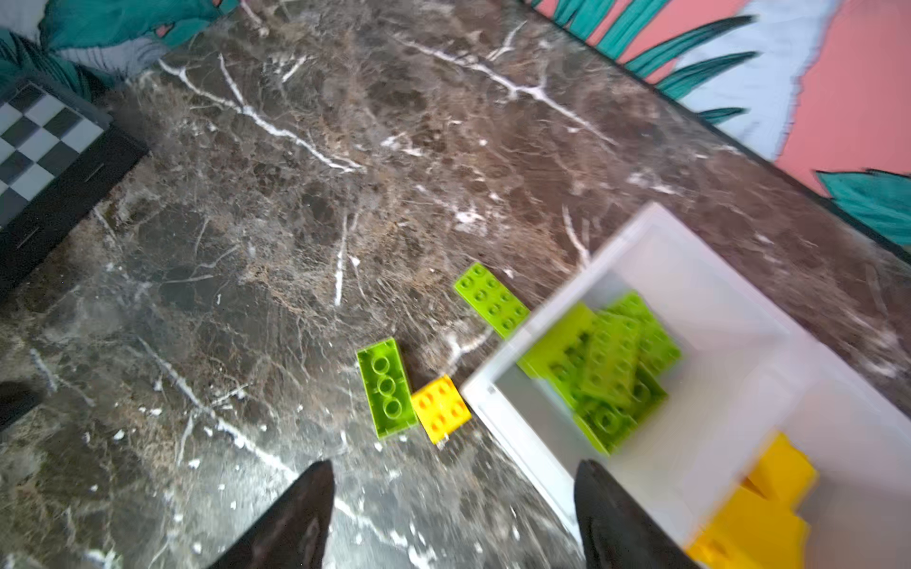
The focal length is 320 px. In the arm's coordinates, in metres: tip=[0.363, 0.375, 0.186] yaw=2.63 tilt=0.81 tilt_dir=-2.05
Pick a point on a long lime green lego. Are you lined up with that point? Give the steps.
Long lime green lego: pixel (501, 309)
Going straight down, the gripper lands at: (454, 439)
Error right in the picture ≈ 0.039 m
Error up in the picture ≈ 0.095 m
Picture right, in the arm's axes = (cos(yaw), sin(yaw)) = (cos(2.63), sin(2.63)) = (-0.872, 0.490)
Picture up, in the arm's axes = (-sin(yaw), cos(yaw)) = (-0.490, -0.872)
Move = error right × picture right + error up × picture up = 0.039 × (-0.872, 0.490) + 0.095 × (-0.490, -0.872) = (-0.081, -0.064) m
Goal = tip + move = (0.363, 0.375) + (-0.081, -0.064) = (0.282, 0.311) m
Length of the move = √((-0.081)² + (-0.064)²) = 0.103 m
Lined up (within 0.02 m)? 0.103 ≥ 0.02, so no
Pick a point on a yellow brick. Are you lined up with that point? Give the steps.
Yellow brick: pixel (441, 409)
Going straight down, the gripper lands at: (454, 439)
Error right in the picture ≈ -0.009 m
Error up in the picture ≈ 0.020 m
Picture right, in the arm's axes = (cos(yaw), sin(yaw)) = (cos(2.63), sin(2.63)) = (-0.872, 0.490)
Picture up, in the arm's axes = (-sin(yaw), cos(yaw)) = (-0.490, -0.872)
Move = error right × picture right + error up × picture up = -0.009 × (-0.872, 0.490) + 0.020 × (-0.490, -0.872) = (-0.002, -0.022) m
Goal = tip + move = (0.363, 0.375) + (-0.002, -0.022) = (0.361, 0.353) m
Length of the move = √((-0.002)² + (-0.022)²) = 0.022 m
Lined up (within 0.02 m)? 0.022 ≥ 0.02, so no
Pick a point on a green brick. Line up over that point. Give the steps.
Green brick: pixel (381, 366)
Going straight down, the gripper lands at: (454, 439)
Error right in the picture ≈ -0.057 m
Error up in the picture ≈ 0.051 m
Picture right, in the arm's axes = (cos(yaw), sin(yaw)) = (cos(2.63), sin(2.63)) = (-0.872, 0.490)
Picture up, in the arm's axes = (-sin(yaw), cos(yaw)) = (-0.490, -0.872)
Move = error right × picture right + error up × picture up = -0.057 × (-0.872, 0.490) + 0.051 × (-0.490, -0.872) = (0.025, -0.072) m
Goal = tip + move = (0.363, 0.375) + (0.025, -0.072) = (0.388, 0.303) m
Length of the move = √(0.025² + (-0.072)²) = 0.076 m
Lined up before the move (within 0.02 m)? 0.076 ≥ 0.02, so no
